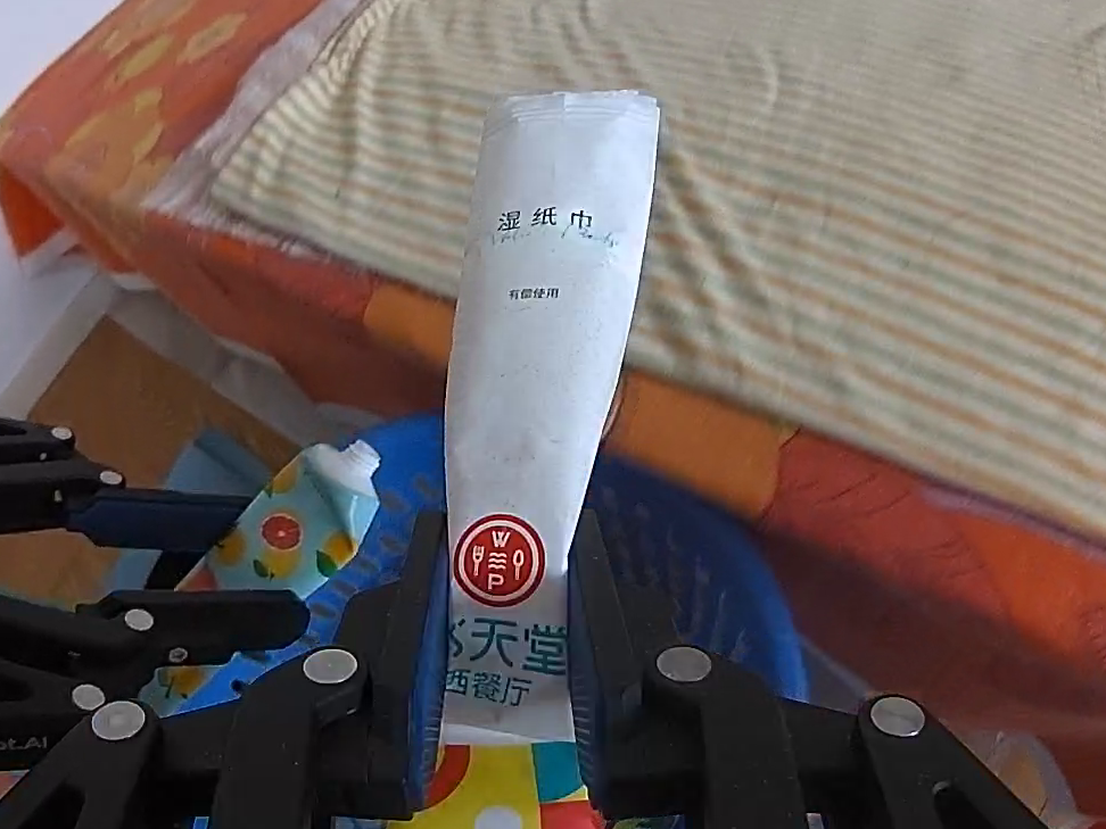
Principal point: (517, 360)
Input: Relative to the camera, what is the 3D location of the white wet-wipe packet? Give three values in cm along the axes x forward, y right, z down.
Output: 13.1, 1.1, -2.9
